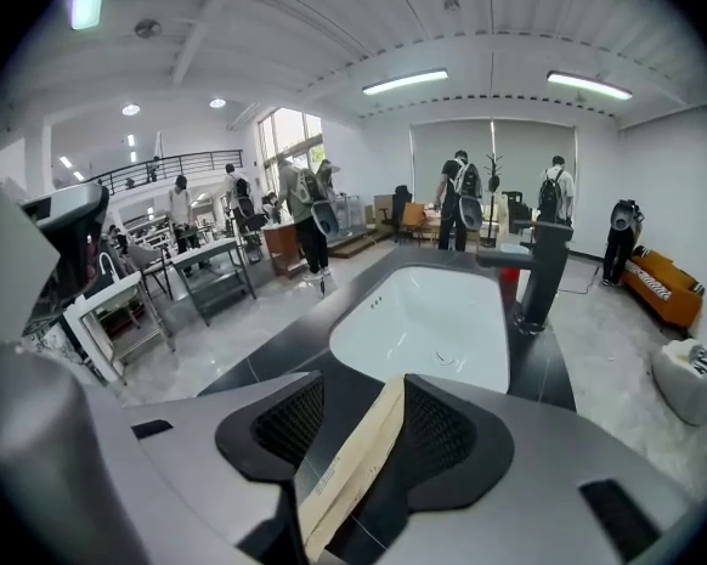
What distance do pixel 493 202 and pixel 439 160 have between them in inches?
60.28

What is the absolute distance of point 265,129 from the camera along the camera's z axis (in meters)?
5.036

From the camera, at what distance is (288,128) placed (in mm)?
4791

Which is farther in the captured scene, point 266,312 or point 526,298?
point 266,312

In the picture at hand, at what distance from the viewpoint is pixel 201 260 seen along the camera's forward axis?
1614mm

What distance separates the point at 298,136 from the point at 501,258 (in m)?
6.762

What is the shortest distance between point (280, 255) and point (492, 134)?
469.9 centimetres

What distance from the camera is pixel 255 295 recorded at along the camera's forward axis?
2.353m

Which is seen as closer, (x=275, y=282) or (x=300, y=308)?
(x=300, y=308)

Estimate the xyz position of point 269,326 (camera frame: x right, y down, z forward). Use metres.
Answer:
(-0.865, 0.444, 1.770)

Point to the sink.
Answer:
(429, 318)

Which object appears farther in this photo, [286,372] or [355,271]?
[355,271]

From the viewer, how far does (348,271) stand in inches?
110.31

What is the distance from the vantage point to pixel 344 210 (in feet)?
14.581

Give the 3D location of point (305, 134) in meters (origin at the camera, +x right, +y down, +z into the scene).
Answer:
(-1.506, -4.531, 4.679)

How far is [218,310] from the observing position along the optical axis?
207.5 cm

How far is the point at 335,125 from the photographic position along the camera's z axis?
411.9 centimetres

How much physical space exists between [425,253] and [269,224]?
9.753 feet

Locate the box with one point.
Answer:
(349, 463)
